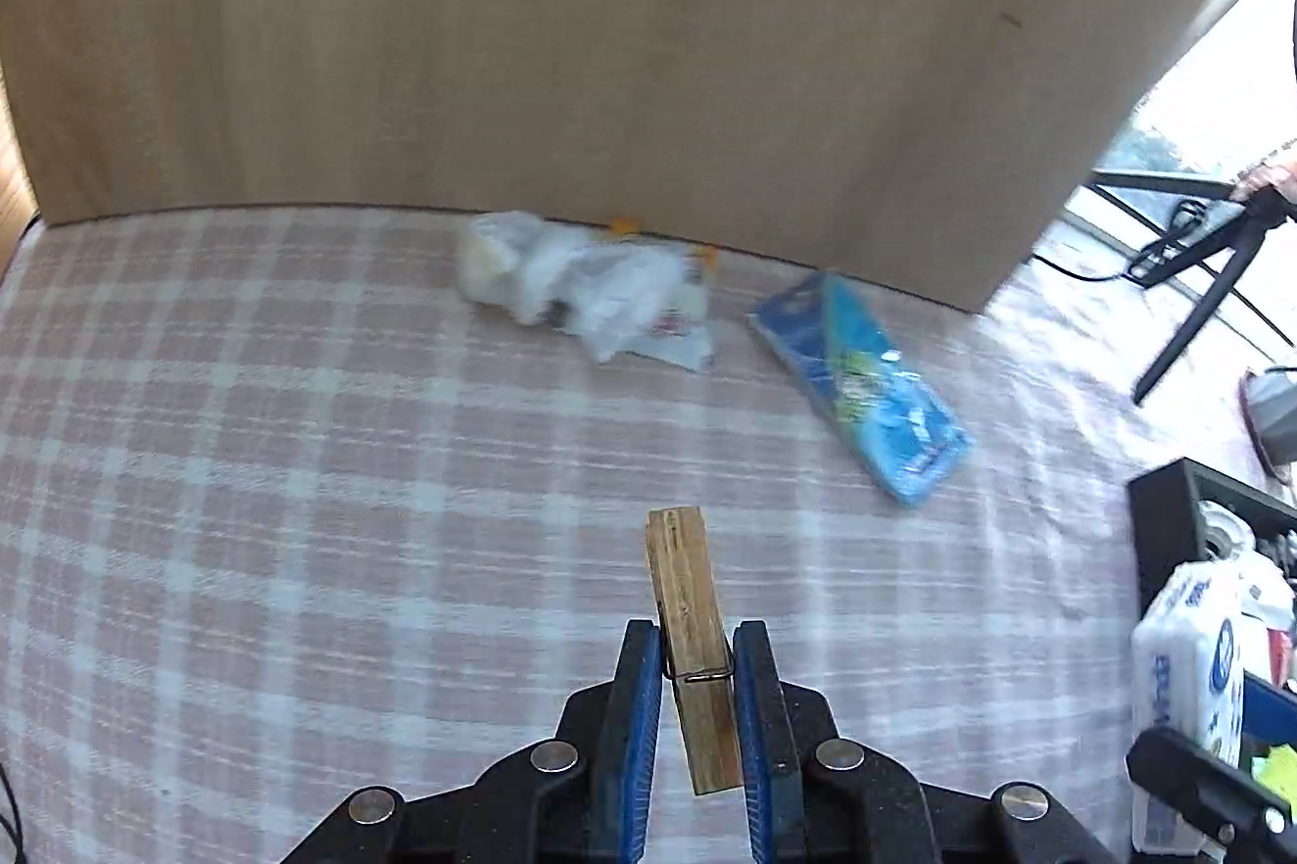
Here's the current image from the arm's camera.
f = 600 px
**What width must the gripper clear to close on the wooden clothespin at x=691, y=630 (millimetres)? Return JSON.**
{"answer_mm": 10}

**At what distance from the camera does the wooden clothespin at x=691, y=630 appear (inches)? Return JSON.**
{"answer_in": 3.7}

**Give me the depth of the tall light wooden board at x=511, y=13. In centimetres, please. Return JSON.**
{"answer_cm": 14.5}

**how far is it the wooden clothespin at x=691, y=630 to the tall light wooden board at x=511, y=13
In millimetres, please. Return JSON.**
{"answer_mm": 192}

